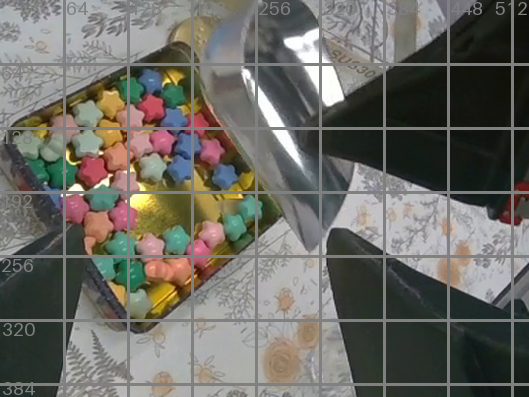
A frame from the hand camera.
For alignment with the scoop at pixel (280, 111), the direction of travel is right.
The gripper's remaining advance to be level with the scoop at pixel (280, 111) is 6.8cm.
